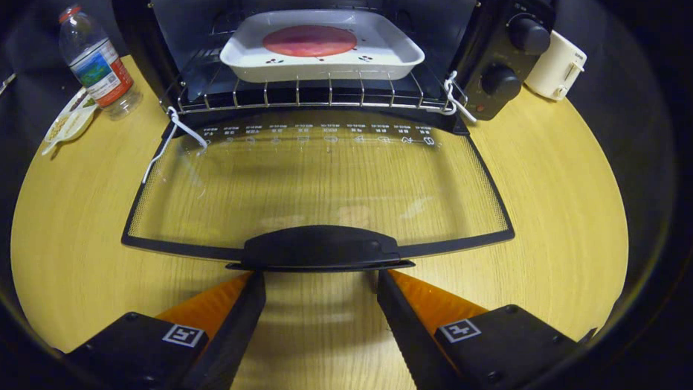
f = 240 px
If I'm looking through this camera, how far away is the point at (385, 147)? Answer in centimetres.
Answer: 22.0 centimetres
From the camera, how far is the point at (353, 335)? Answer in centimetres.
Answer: 13.9 centimetres
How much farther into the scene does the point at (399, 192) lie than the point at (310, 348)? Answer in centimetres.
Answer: 6.8 centimetres
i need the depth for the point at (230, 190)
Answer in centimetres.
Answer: 17.9 centimetres
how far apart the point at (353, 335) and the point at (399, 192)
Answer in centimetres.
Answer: 13.4 centimetres
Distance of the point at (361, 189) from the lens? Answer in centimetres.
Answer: 19.5 centimetres
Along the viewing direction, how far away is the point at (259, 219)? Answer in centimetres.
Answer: 17.1 centimetres
